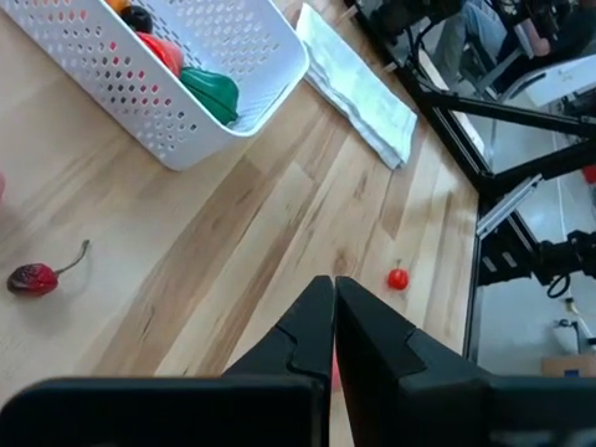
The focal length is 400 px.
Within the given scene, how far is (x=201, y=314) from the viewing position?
0.297 m

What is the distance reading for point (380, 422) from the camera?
0.066 m

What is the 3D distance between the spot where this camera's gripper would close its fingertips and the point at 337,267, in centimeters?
31.2

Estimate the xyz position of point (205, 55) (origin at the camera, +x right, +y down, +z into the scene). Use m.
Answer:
(-0.086, -0.157, 0.376)

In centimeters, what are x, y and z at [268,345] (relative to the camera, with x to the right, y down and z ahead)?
(-0.5, 2.0, 6.6)

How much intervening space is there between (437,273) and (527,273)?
1.335 feet

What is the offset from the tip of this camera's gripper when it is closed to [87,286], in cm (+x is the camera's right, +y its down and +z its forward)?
(-14.2, 1.9, 14.0)

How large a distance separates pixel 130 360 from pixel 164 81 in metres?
0.174

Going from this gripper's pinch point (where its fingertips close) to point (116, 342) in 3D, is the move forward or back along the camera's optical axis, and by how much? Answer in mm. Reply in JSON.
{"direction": "forward", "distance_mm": 142}

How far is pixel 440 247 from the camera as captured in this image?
23.24 inches

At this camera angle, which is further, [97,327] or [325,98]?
[325,98]

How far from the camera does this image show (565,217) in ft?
14.627

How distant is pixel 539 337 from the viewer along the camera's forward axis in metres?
3.265

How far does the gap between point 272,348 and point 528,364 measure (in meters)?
3.511

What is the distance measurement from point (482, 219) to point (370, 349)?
730mm

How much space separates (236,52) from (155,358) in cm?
26.8

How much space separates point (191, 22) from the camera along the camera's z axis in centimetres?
36.4

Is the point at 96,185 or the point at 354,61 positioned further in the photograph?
the point at 354,61

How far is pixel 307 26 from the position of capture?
19.74 inches

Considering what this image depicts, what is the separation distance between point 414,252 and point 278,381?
526 millimetres

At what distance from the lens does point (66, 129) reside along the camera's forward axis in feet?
0.888

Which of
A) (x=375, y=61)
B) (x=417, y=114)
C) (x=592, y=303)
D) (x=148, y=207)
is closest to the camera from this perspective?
(x=148, y=207)

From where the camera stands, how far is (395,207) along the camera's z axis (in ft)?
1.764

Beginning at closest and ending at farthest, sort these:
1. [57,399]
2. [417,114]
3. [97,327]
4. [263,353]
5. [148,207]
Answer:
[57,399] → [263,353] → [97,327] → [148,207] → [417,114]

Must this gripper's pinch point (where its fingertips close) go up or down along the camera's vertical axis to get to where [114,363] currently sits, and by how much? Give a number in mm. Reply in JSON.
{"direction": "down", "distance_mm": 66}

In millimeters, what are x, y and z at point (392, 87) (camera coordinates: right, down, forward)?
(153, -218, 644)

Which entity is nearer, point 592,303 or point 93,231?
point 93,231
